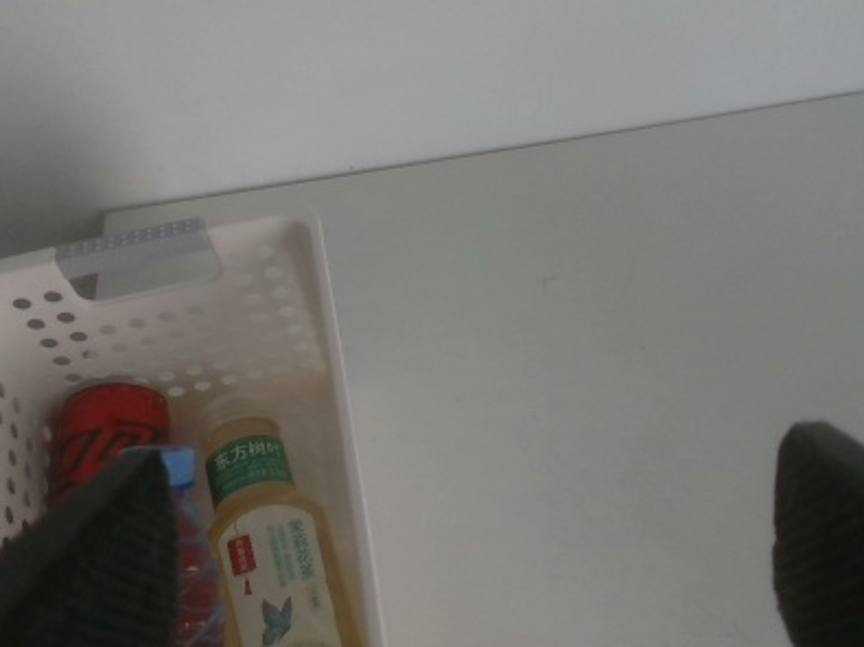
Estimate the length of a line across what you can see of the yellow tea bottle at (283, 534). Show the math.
True span ≈ 5.4 cm
Edge pixels: (210, 547), (326, 527)
Span in the image = sqrt((326 - 210)^2 + (547 - 527)^2) = 118 px
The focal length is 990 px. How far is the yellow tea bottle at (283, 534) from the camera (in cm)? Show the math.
Depth = focal length * true span / span in the image = 990 * 5.4 / 118 = 45.3 cm
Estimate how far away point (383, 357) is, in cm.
58.6
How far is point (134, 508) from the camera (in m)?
0.102
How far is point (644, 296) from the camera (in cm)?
59.5
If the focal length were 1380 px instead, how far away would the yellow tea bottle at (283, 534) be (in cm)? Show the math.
Depth = focal length * true span / span in the image = 1380 * 5.4 / 118 = 63.2 cm
